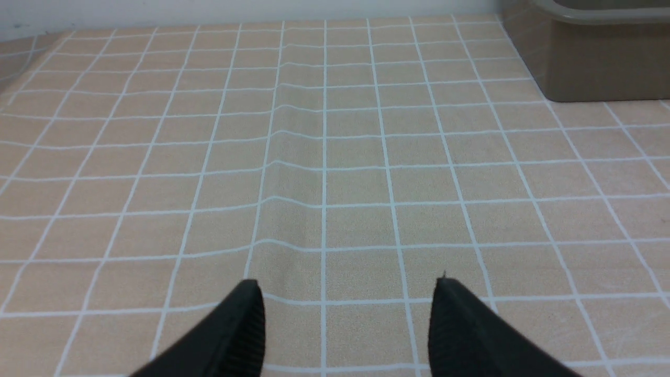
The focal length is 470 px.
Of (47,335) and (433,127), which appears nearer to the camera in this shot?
(47,335)

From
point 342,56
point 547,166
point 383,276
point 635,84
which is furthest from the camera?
point 342,56

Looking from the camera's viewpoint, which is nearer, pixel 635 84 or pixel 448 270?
pixel 448 270

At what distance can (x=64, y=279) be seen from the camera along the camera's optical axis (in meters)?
0.292

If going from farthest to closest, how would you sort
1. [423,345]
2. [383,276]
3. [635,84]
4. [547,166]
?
[635,84] → [547,166] → [383,276] → [423,345]

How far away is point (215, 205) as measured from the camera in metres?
0.333

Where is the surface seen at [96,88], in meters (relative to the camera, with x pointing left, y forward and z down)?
(0.227, 0.448, -0.100)

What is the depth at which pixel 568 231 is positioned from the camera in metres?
0.306

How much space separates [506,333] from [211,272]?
0.231 meters

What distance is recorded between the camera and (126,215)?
330 millimetres

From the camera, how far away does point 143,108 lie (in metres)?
0.424

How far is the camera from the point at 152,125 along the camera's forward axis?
406 mm

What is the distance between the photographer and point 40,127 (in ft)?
1.328

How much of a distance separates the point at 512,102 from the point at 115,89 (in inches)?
14.31

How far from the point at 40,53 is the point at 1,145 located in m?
0.190

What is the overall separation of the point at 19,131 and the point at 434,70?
1.218 feet

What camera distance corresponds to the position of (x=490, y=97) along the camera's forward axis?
0.420 m

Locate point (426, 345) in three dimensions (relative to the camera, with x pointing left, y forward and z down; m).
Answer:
(-0.047, 0.252, 0.081)

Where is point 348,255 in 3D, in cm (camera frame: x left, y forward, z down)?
(-0.7, 29.7, 3.9)

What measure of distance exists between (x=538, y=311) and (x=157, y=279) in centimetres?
22.4

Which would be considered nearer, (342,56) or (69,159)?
(69,159)

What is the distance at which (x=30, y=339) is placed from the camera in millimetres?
262

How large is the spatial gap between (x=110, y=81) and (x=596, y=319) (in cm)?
44.7
